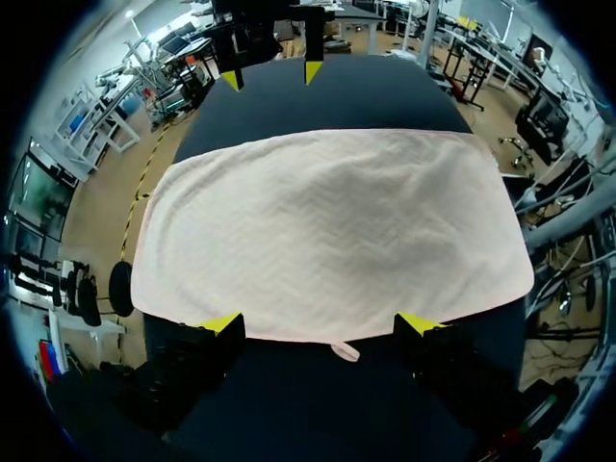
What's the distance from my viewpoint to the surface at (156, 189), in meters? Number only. 0.310
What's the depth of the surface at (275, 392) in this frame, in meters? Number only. 0.206
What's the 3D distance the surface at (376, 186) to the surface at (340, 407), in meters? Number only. 0.306
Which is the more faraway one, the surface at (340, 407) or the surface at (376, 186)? surface at (376, 186)
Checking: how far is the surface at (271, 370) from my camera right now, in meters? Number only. 0.216
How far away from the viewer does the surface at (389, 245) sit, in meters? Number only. 0.253
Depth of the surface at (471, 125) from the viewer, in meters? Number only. 1.228
